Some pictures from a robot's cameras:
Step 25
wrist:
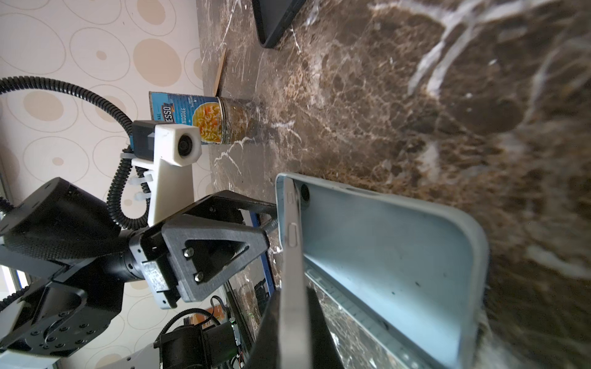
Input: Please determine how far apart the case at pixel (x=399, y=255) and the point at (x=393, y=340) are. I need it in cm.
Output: 4.4 cm
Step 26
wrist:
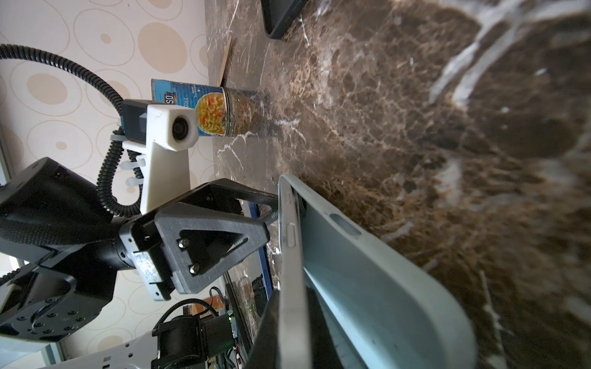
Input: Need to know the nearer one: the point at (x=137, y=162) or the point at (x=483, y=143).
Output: The point at (x=483, y=143)
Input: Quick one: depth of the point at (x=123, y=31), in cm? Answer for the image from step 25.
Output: 49.4 cm
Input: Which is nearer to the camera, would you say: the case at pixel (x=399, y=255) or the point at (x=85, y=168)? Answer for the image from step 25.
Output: The case at pixel (x=399, y=255)
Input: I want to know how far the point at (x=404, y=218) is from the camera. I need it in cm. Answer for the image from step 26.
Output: 9.3 cm
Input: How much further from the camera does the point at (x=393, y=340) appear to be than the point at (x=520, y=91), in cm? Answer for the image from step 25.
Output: 4.4 cm
